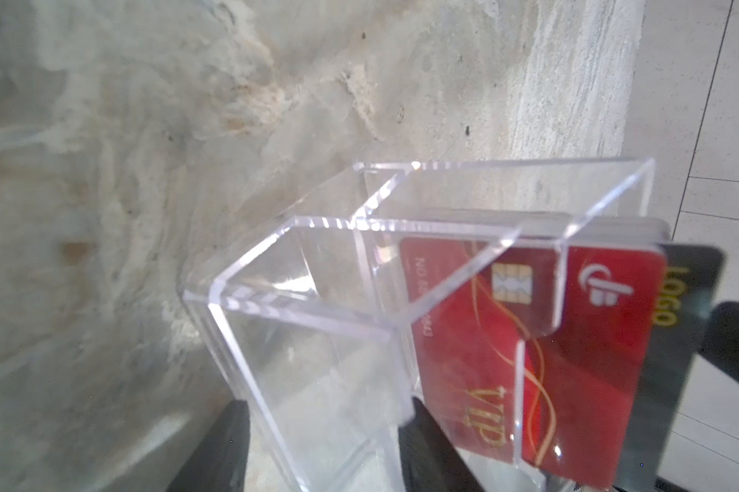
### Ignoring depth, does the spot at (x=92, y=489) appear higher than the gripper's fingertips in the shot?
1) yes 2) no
2) no

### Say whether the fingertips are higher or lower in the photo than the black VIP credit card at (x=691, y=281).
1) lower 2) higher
1) lower

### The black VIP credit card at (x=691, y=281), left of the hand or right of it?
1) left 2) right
2) right

